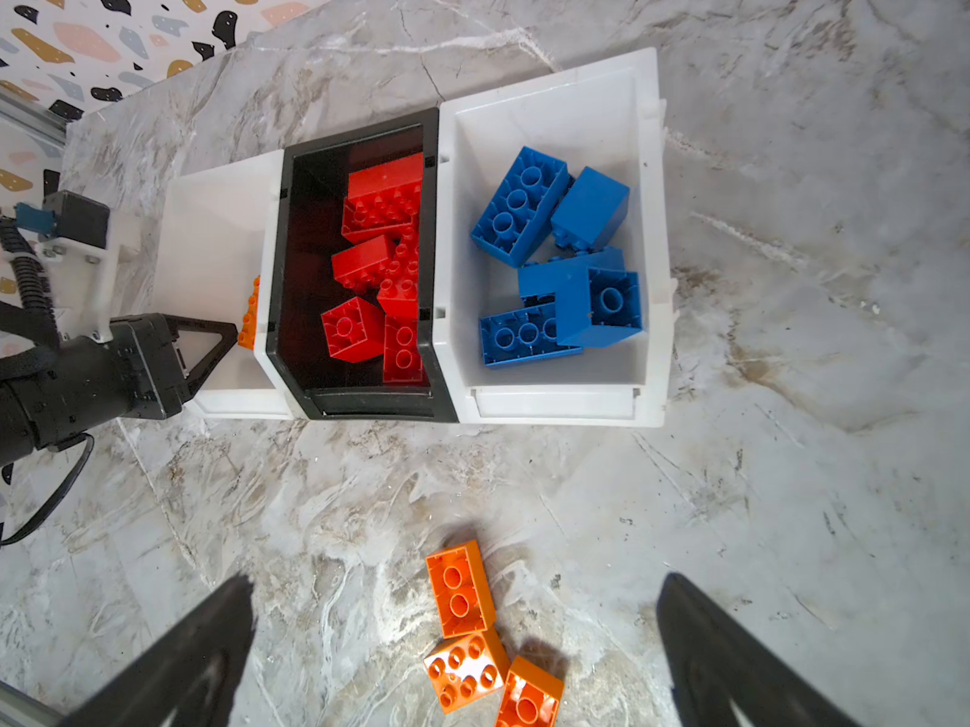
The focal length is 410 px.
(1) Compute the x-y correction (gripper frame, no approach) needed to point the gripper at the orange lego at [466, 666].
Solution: Right: 0.9 centimeters and down: 19.1 centimeters.
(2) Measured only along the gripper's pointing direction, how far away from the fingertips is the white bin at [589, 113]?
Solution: 21.5 centimeters.
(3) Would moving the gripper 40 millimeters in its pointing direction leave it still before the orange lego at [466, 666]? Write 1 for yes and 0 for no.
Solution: 1
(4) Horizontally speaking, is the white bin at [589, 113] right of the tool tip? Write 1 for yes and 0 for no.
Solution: 1
